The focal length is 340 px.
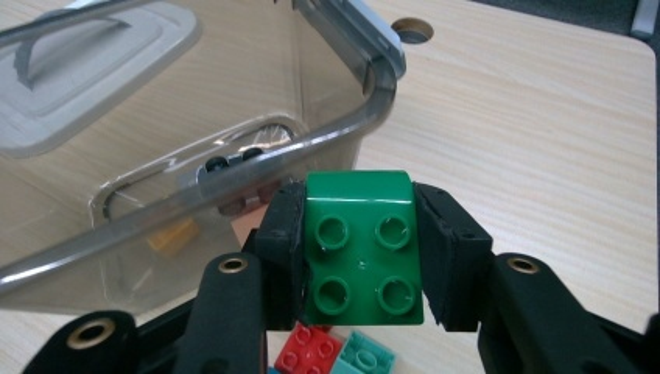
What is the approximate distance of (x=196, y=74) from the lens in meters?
0.271

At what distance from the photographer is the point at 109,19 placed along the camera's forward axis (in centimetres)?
21.0

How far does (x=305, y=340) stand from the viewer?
0.206m

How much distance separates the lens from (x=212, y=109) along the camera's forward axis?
1.014ft

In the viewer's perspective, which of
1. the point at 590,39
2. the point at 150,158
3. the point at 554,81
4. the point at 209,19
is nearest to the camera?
the point at 209,19

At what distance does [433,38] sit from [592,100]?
17.1 centimetres

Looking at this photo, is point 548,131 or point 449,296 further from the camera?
point 548,131

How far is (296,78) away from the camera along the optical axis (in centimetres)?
28.6

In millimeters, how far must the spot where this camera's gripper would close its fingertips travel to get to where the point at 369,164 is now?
189

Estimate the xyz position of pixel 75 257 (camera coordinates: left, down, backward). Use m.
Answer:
(0.094, 0.026, -0.125)

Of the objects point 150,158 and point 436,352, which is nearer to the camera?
point 436,352

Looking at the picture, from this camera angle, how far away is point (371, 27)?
0.197 metres

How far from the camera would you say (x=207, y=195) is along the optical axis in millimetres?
137

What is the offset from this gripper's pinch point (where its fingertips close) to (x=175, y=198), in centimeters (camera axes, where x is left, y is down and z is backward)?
(7.0, -0.4, -2.2)

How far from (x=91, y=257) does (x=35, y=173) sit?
21.2 centimetres

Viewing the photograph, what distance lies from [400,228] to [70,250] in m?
0.121

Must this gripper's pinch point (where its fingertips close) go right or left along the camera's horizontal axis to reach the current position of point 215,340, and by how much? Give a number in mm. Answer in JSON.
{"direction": "left", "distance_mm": 26}

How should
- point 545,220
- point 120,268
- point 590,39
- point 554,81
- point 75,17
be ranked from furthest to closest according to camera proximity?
1. point 590,39
2. point 554,81
3. point 545,220
4. point 75,17
5. point 120,268

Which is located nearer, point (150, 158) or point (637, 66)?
point (150, 158)

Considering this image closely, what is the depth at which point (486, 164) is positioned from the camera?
0.294 meters

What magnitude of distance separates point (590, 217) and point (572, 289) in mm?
66

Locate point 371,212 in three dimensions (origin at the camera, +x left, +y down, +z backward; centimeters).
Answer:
(-1.2, 0.7, -9.4)

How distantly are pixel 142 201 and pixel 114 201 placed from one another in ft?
0.080

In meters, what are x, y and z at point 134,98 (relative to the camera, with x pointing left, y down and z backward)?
(0.162, -0.074, -0.280)

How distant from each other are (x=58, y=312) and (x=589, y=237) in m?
0.355

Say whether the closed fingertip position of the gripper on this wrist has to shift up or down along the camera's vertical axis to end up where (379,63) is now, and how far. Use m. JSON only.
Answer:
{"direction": "up", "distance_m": 0.072}

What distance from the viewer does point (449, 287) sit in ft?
0.245
